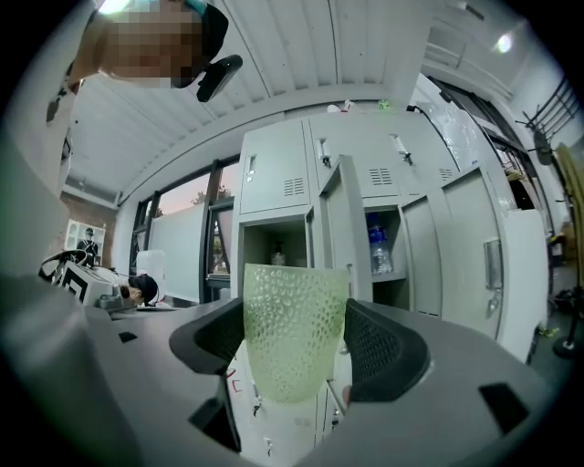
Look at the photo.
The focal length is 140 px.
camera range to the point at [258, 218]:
46.3 cm
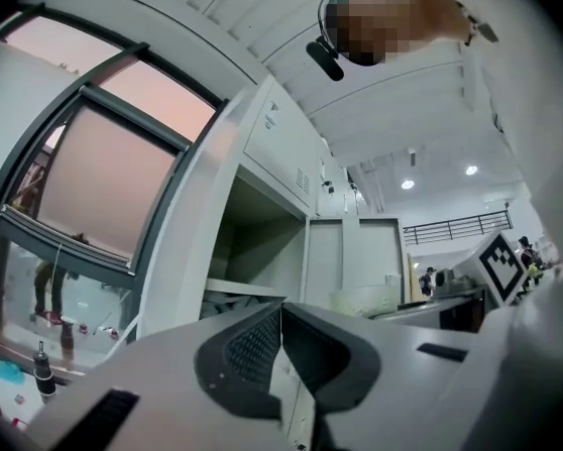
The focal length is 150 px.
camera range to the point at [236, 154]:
26.5 cm
